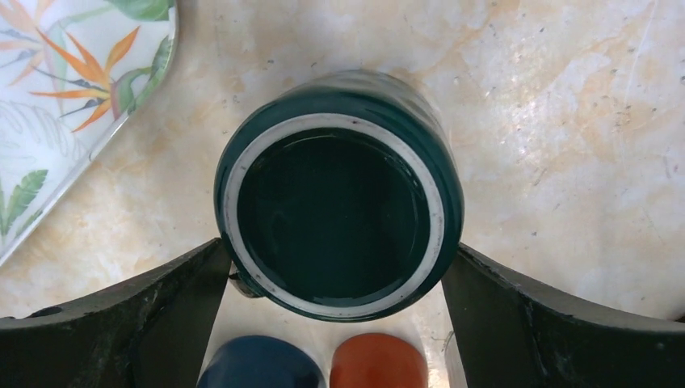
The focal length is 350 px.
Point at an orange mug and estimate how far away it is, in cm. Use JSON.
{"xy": [376, 361], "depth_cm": 21.0}
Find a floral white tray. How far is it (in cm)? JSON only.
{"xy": [86, 48], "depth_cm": 18.4}
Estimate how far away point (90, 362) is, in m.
0.066
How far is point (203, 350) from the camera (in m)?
0.121
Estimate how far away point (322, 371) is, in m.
0.246
